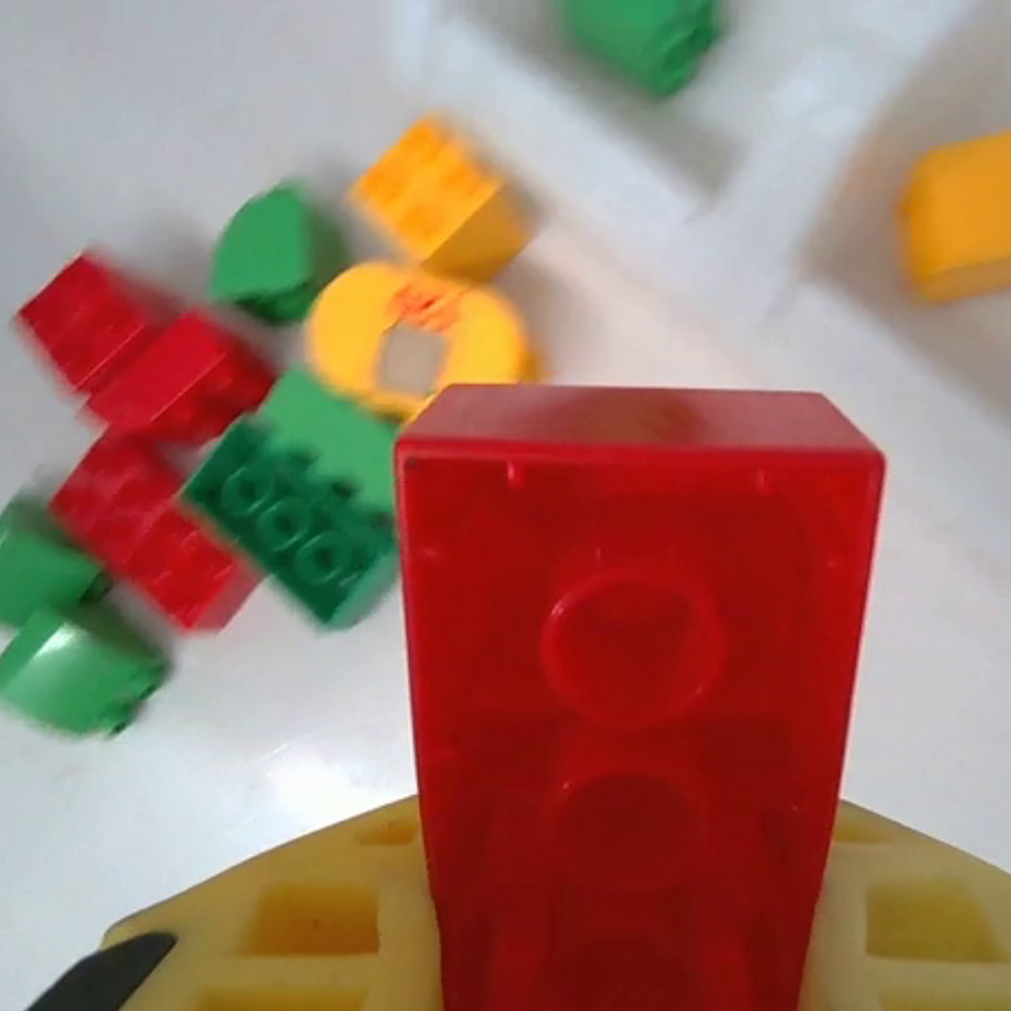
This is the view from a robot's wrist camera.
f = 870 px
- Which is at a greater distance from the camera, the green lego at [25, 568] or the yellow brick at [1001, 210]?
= green lego
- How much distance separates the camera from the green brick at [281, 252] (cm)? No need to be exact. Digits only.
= 25
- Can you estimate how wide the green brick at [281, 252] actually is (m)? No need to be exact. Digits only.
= 0.03
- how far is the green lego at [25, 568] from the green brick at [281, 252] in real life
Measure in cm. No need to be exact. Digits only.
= 13
